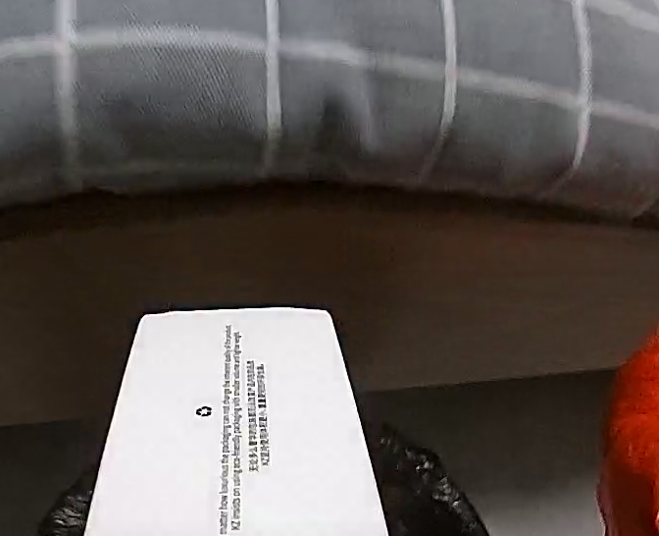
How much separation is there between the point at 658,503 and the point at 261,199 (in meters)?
0.151

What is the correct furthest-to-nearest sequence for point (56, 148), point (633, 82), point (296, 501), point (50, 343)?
point (50, 343)
point (633, 82)
point (56, 148)
point (296, 501)

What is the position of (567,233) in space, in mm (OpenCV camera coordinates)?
(103, -19, 249)

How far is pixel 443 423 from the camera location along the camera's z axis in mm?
644

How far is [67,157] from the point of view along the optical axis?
134mm

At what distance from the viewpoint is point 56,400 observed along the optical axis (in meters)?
0.283

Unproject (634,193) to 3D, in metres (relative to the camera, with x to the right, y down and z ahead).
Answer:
(0.109, -0.031, 0.197)

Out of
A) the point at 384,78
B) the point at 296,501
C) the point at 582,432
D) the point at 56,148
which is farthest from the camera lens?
the point at 582,432

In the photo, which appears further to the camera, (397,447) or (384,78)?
(397,447)

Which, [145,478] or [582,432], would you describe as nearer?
[145,478]

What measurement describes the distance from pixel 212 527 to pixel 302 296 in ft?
0.603

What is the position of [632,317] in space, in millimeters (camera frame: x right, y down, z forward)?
(191, 22, 346)

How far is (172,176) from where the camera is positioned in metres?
0.153

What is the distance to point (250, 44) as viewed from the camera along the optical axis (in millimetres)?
139

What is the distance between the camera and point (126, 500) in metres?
0.073

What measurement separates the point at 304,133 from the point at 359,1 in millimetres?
39

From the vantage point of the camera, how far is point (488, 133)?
6.56 inches

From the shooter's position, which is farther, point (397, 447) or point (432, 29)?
point (397, 447)

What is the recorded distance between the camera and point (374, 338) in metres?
0.302

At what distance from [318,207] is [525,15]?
96 millimetres

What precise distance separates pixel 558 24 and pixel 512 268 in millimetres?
126

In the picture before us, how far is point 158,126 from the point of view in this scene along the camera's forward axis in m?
0.137

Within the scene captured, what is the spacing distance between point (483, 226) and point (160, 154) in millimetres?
137
